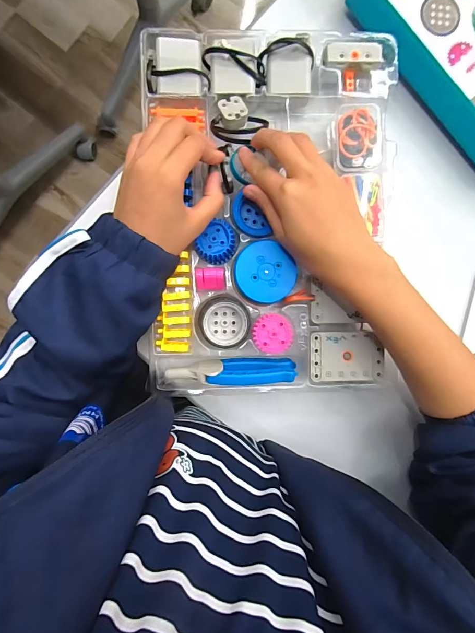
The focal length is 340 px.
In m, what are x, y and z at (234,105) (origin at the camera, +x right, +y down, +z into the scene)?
(-0.003, -0.203, 0.334)

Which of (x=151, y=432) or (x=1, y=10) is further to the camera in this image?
(x=1, y=10)

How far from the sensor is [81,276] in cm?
28.9

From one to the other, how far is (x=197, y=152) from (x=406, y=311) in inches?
8.42

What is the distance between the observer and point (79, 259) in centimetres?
29.3

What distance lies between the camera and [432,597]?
156 mm

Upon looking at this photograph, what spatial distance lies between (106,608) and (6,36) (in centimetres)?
127.2

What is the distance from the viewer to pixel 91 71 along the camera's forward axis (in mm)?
951

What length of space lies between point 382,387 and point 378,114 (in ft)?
0.923

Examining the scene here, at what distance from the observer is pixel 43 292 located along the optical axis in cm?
29.7

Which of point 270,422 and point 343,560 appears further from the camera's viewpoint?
point 270,422

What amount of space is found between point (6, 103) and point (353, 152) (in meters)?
1.013

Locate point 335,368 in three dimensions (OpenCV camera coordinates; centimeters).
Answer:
(9.8, 5.3, 34.7)

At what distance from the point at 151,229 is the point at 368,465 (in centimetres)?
33.7

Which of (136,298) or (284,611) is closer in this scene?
(284,611)

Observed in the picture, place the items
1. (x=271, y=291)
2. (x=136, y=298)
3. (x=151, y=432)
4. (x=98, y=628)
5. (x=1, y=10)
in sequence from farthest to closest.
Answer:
(x=1, y=10) → (x=271, y=291) → (x=136, y=298) → (x=151, y=432) → (x=98, y=628)

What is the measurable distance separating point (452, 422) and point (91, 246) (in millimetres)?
347

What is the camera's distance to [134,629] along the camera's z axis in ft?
0.444

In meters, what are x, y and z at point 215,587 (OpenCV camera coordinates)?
(-0.010, 0.127, 0.159)

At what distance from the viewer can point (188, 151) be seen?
280 millimetres

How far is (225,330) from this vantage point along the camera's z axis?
13.77 inches

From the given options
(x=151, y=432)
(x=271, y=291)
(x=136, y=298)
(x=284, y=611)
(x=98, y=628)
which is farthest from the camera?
(x=271, y=291)

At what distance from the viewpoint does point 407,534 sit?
0.174 metres
